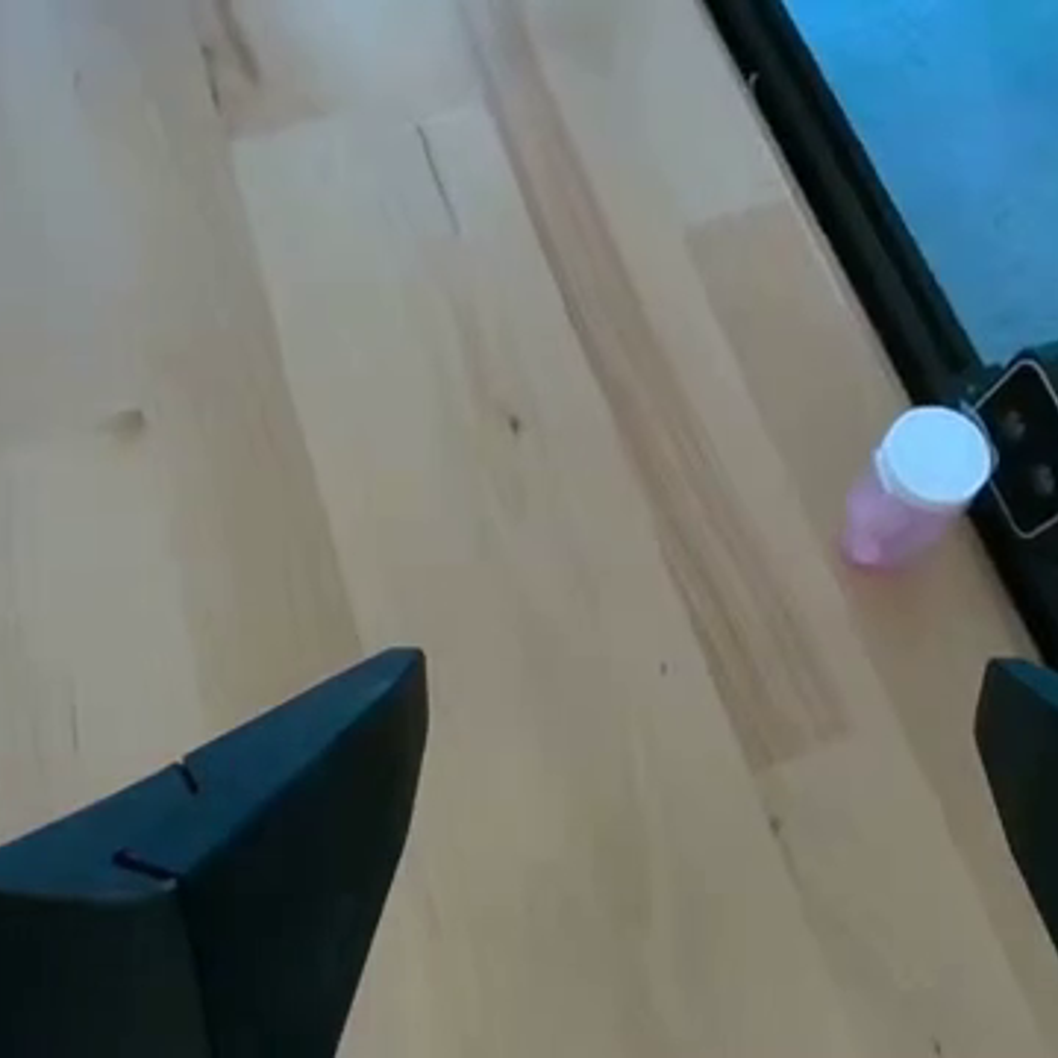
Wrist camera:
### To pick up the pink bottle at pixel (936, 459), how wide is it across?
2.4 centimetres

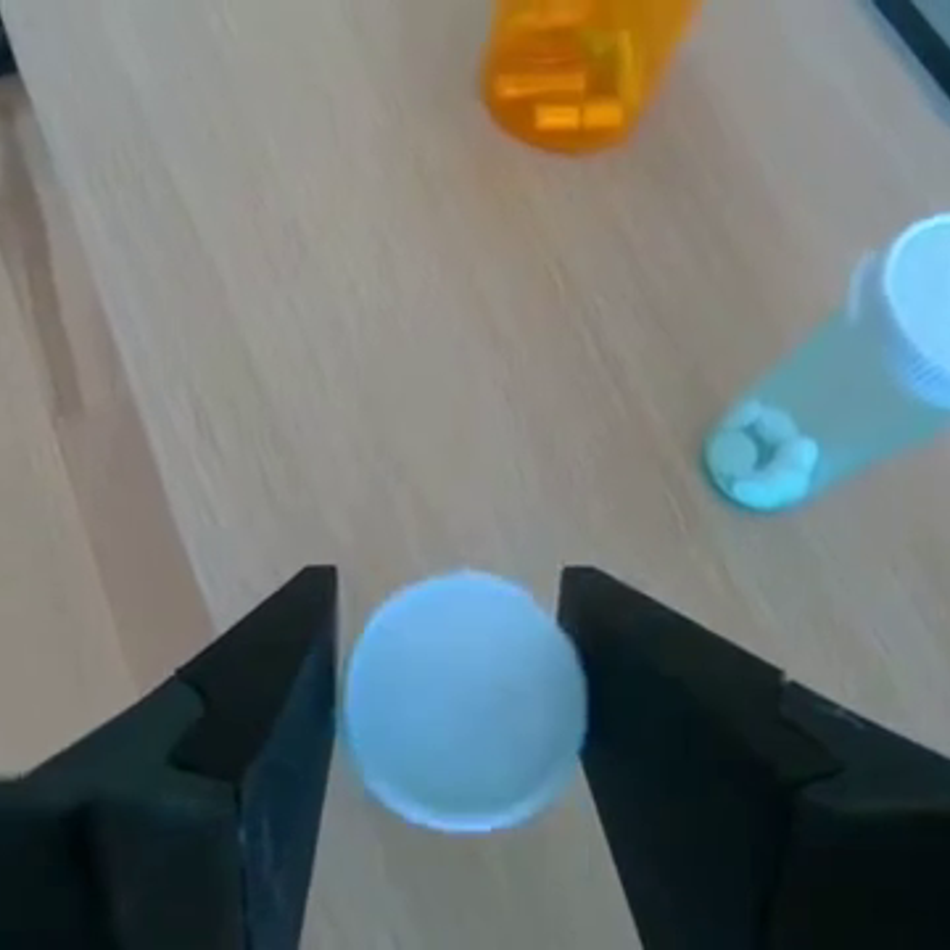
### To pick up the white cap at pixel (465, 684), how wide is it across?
2.5 centimetres

